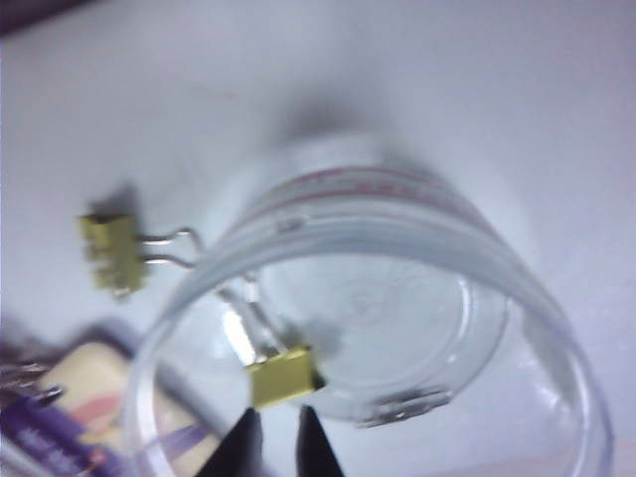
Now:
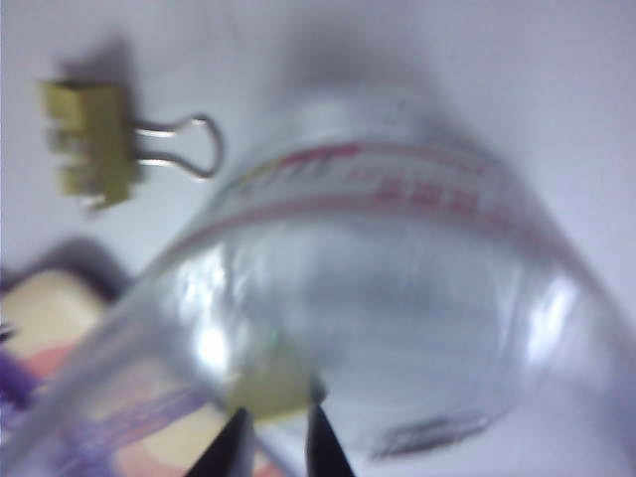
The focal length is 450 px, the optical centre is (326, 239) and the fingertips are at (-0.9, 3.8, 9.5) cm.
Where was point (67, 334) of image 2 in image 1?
[101, 389]
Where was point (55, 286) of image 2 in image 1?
[91, 355]
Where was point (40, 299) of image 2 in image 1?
[80, 366]
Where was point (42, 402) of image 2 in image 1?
[84, 446]
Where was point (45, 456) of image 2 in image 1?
out of view
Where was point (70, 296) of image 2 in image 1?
[102, 361]
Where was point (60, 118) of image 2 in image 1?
[92, 239]
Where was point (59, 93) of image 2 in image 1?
[91, 225]
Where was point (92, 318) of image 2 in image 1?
[120, 375]
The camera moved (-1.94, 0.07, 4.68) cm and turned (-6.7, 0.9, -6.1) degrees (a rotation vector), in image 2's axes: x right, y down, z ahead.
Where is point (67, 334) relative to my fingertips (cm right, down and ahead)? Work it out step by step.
Same point in image 1: (101, 389)
Lens distortion: small
With the camera's turn undone = (101, 389) rotated by (6.7, -0.9, 6.1) degrees = (87, 309)
Shift in y = 309 − 334 = -25 px
Pixels from centre = 309 − 239 = 70 px
Depth = (focal length × move down − pixels from centre × move ahead) / shift = (450 × 0.07 − 70 × 4.68) / (-25) = (31.5 − 327.6) / (-25) = -296.1 / (-25) = 11.8 cm
Right of the camera = (x − centre x) × depth / focal length = (67 − 326) × 11.8 / 450 = -6.8 cm
Down from the camera = (y − centre y) × depth / focal length = (334 − 239) × 11.8 / 450 = 2.5 cm
Offset = (right, down, depth) − fingertips = (-6.8, 2.5, 11.8) − (-0.9, 3.8, 9.5) = (-5.9, -1.3, 2.3) cm
Would closing now pinch that exact spot? no
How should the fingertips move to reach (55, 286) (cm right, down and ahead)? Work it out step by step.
Same point in image 1: (91, 355)
Lens distortion: small
With the camera's turn undone = (91, 355) rotated by (6.7, -0.9, 6.1) degrees = (79, 276)
Shift in x = 79 − 55 = 24 px
Pixels from centre = 79 − 326 = -247 px
Depth = (focal length × move right − pixels from centre × move ahead) / shift = (450 × (-1.94) − (-247) × 4.68) / 24 = (-873 − (-1155.96)) / 24 = 282.96 / 24 = 11.8 cm
Right of the camera = (x − centre x) × depth / focal length = (55 − 326) × 11.8 / 450 = -7.1 cm
Down from the camera = (y − centre y) × depth / focal length = (286 − 239) × 11.8 / 450 = 1.2 cm
Offset = (right, down, depth) − fingertips = (-7.1, 1.2, 11.8) − (-0.9, 3.8, 9.5) = (-6.2, -2.6, 2.3) cm
Would closing now pinch that exact spot? no
